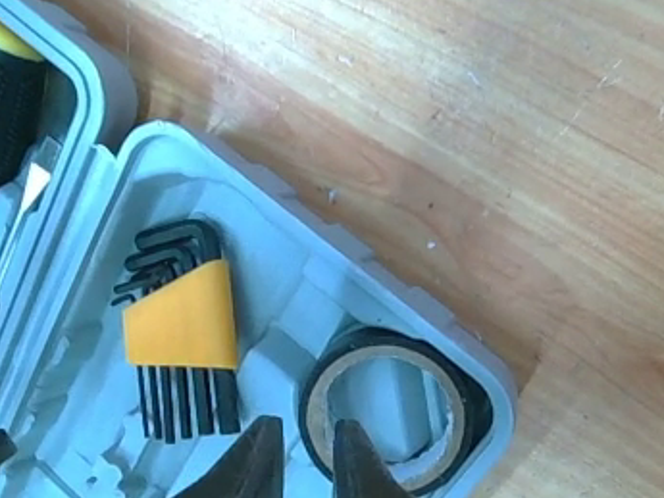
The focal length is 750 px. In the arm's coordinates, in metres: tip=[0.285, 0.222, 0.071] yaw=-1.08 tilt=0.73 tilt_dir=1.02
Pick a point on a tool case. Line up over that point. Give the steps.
Tool case: pixel (85, 473)
Going straight down, the gripper lands at: (384, 379)
Error right in the image ~ -0.108 m
Error up in the image ~ -0.049 m
Image right, in the arm's axes = (cos(yaw), sin(yaw)) = (cos(-1.08), sin(-1.08)) = (0.471, -0.882)
Image up, in the arm's axes = (-sin(yaw), cos(yaw)) = (0.882, 0.471)
Move = error right * image right + error up * image up = -0.108 * (0.471, -0.882) + (-0.049) * (0.882, 0.471) = (-0.094, 0.072) m
Goal = tip + move = (0.285, 0.222) + (-0.094, 0.072) = (0.191, 0.294) m
Length of the move = sqrt((-0.094)**2 + 0.072**2) = 0.118 m
Lined up already (within 0.02 m)? 0.118 >= 0.02, so no
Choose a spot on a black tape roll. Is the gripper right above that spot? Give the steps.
Black tape roll: pixel (470, 412)
Going straight down, the gripper lands at: (384, 379)
Error right in the image ~ 0.023 m
Error up in the image ~ -0.004 m
Image right, in the arm's axes = (cos(yaw), sin(yaw)) = (cos(-1.08), sin(-1.08)) = (0.471, -0.882)
Image up, in the arm's axes = (-sin(yaw), cos(yaw)) = (0.882, 0.471)
Move = error right * image right + error up * image up = 0.023 * (0.471, -0.882) + (-0.004) * (0.882, 0.471) = (0.007, -0.022) m
Goal = tip + move = (0.285, 0.222) + (0.007, -0.022) = (0.292, 0.200) m
Length of the move = sqrt(0.007**2 + (-0.022)**2) = 0.023 m
Lined up (within 0.02 m)? 0.023 >= 0.02, so no
